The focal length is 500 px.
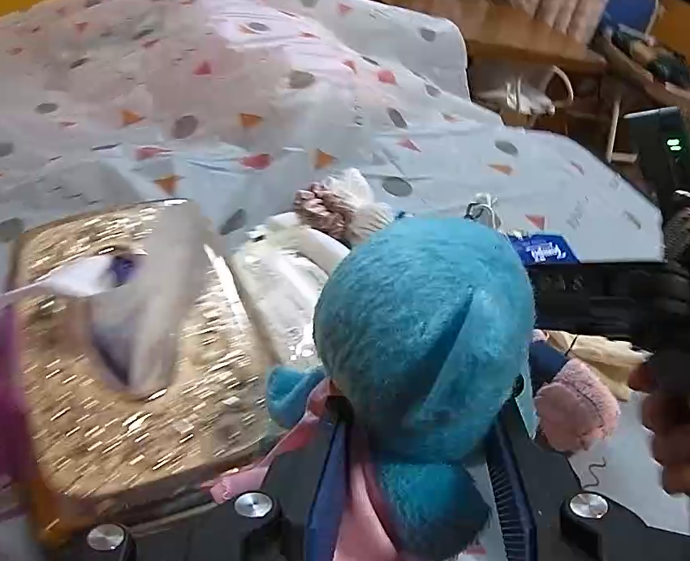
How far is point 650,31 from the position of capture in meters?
1.604

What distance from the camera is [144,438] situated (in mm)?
167

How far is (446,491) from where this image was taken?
9.9 cm

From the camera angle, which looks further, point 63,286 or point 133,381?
point 63,286

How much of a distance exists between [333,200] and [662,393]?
0.281 meters

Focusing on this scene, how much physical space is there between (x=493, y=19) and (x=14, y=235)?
3.726 feet

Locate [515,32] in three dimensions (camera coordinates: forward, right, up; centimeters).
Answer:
(101.1, 38.1, 58.5)

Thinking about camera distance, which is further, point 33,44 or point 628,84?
point 628,84

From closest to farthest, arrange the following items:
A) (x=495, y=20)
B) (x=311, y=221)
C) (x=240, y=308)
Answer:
(x=240, y=308) → (x=311, y=221) → (x=495, y=20)

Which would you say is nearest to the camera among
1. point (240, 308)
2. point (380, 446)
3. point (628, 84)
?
point (380, 446)

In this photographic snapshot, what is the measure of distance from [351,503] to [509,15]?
138.2cm

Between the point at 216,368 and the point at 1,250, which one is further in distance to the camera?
the point at 1,250

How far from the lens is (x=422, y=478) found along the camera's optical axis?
0.099m

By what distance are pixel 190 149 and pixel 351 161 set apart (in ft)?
0.548

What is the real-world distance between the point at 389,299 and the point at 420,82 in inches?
25.11

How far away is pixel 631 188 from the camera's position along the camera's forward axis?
0.594 metres

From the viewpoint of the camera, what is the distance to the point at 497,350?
0.304 feet

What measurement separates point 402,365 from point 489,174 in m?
0.494

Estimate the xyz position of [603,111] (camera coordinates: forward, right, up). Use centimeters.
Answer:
(158.7, 94.0, 63.3)

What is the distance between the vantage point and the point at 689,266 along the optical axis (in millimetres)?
157

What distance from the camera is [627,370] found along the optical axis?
0.324m

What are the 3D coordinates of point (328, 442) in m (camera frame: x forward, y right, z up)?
(0.095, -0.004, -0.032)

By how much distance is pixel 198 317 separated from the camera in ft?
0.685
